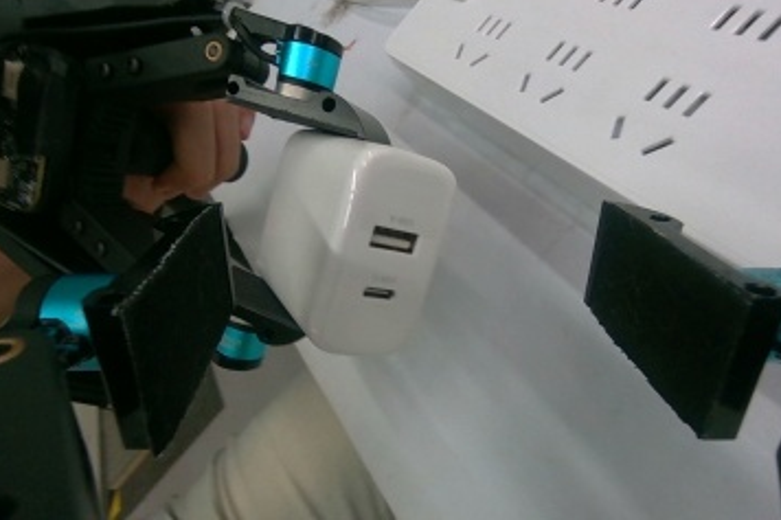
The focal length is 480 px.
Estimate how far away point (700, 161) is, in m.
0.12
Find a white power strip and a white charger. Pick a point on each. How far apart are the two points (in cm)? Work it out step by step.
White power strip: pixel (665, 86), depth ~ 13.4 cm
White charger: pixel (360, 200), depth ~ 10.0 cm
Gap across the image ~ 9.3 cm
Depth gap = 13.4 - 10.0 = 3.4 cm
Straight-line distance = sqrt(gap across the image**2 + depth gap**2) = sqrt(9.3**2 + 3.4**2) = 9.9 cm
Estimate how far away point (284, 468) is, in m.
0.35
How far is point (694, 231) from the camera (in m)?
0.12
